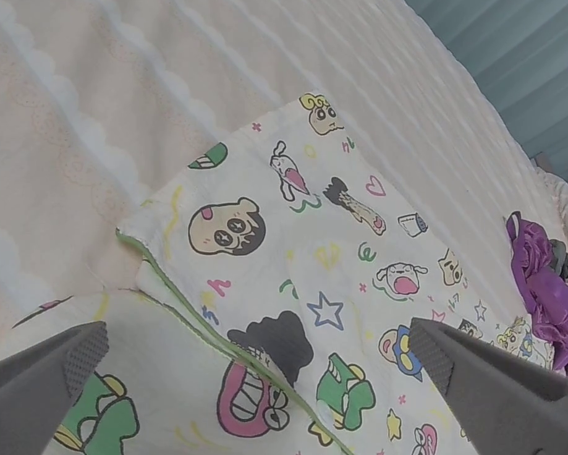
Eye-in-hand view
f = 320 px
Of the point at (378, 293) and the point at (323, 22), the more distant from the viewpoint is the point at (323, 22).
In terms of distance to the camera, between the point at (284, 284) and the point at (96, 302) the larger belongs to the point at (284, 284).
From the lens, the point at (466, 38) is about 111 cm away.
